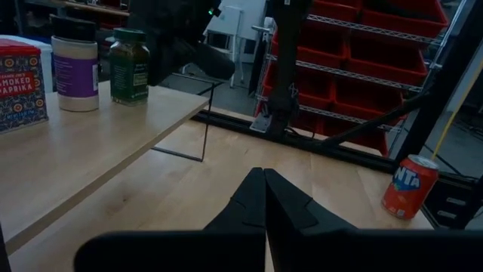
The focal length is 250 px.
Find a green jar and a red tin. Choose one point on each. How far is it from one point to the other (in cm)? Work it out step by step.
Green jar: pixel (130, 67), depth ≈ 35.4 cm
Red tin: pixel (18, 83), depth ≈ 24.4 cm
Gap in the image plane ≈ 7.8 cm
Depth gap = 35.4 - 24.4 = 11.0 cm
Total distance = √(gap in the image plane² + depth gap²) = √(7.8² + 11.0²) = 13.5 cm
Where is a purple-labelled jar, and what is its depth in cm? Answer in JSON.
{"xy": [75, 72], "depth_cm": 30.3}
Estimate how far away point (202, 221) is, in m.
0.40
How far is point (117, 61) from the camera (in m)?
0.36
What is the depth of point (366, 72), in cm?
193.4
